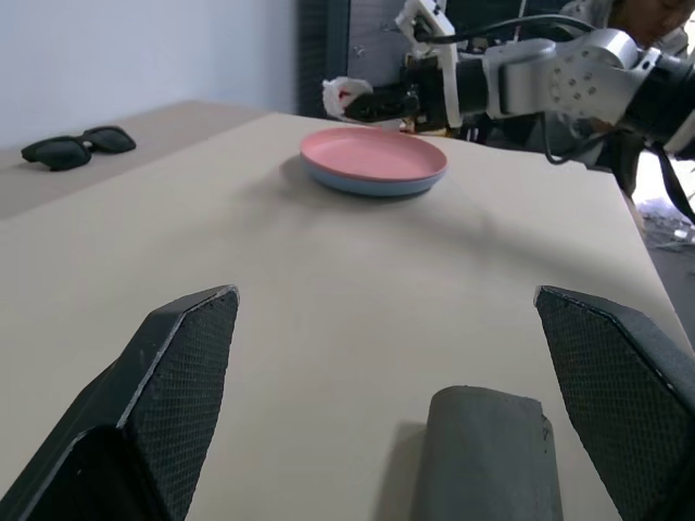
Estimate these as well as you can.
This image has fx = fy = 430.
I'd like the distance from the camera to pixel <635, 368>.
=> 6.6 cm
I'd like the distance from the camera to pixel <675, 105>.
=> 31.5 cm
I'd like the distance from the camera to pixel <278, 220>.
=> 43.4 cm
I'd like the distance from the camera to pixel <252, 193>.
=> 49.0 cm
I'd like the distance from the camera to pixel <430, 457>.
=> 18.3 cm
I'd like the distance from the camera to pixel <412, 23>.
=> 35.4 cm
